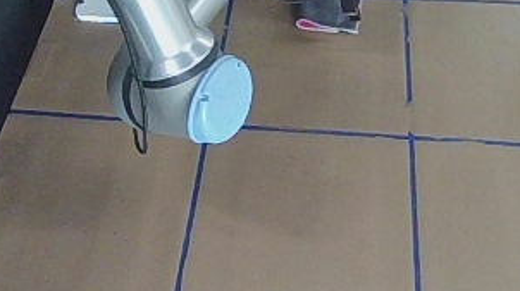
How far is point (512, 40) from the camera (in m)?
1.40
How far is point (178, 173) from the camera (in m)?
1.19
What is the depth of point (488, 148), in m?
1.23
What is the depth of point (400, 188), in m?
1.18
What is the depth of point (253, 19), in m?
1.44
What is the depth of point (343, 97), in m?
1.30
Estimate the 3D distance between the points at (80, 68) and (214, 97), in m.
0.67
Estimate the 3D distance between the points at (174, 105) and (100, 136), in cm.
50.0
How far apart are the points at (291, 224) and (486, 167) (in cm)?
38.9
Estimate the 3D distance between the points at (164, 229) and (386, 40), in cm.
63.8
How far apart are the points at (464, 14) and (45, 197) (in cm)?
97.2
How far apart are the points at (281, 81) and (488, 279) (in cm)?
56.5
